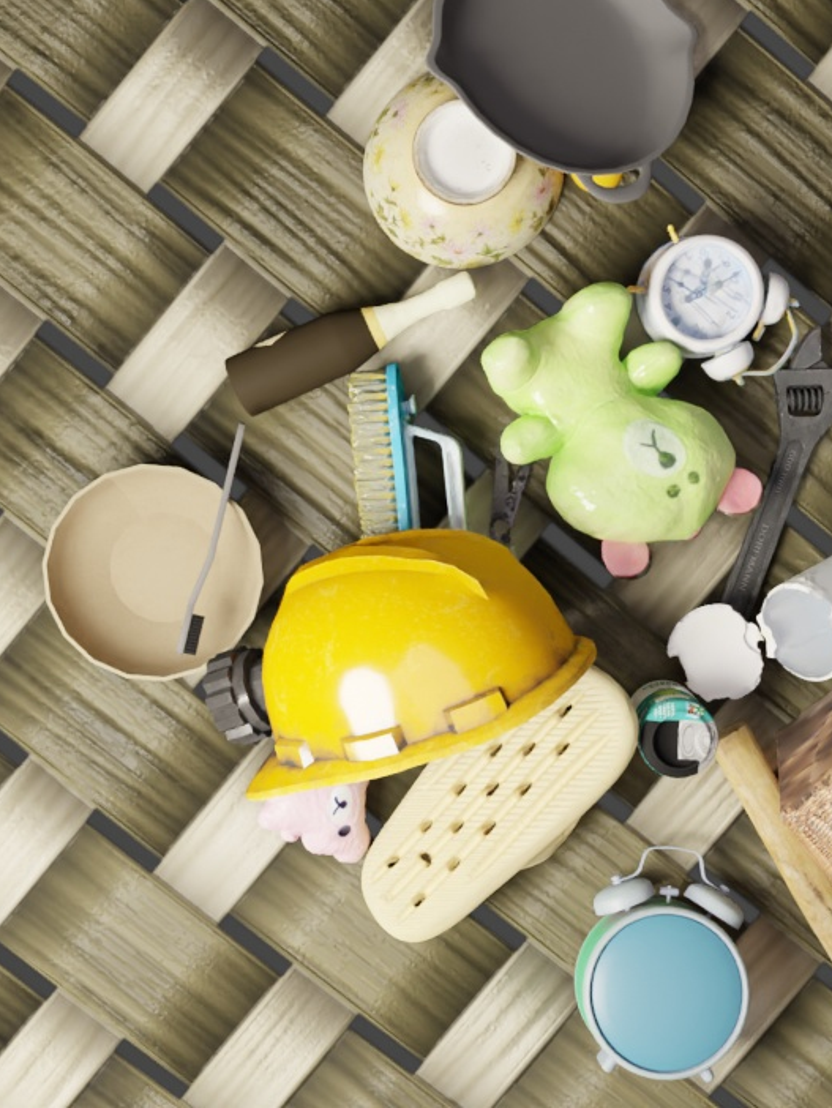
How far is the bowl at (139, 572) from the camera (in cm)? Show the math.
Edges: (42, 572), (264, 572)
True size ~ 15.9 cm
Size in pixels = 264 - 42 = 222 px
Focal length ~ 1450 px
Distance = focal length * true size / size in pixels = 1450 * 15.9 / 222 = 103.9 cm
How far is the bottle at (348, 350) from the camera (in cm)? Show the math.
Edges: (231, 391), (473, 284)
True size ~ 18.8 cm
Size in pixels = sqrt((473 - 231)**2 + (391 - 284)**2) = 265 px
Distance = focal length * true size / size in pixels = 1450 * 18.8 / 265 = 102.9 cm
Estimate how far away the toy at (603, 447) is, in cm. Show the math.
Edges: (496, 336), (643, 573)
True size ~ 19.6 cm
Size in pixels = sqrt((643 - 496)**2 + (573 - 336)**2) = 279 px
Distance = focal length * true size / size in pixels = 1450 * 19.6 / 279 = 101.9 cm
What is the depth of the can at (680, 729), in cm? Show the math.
Edges: (674, 681), (674, 777)
True size ~ 6.9 cm
Size in pixels = 777 - 681 = 96 px
Distance = focal length * true size / size in pixels = 1450 * 6.9 / 96 = 104.2 cm
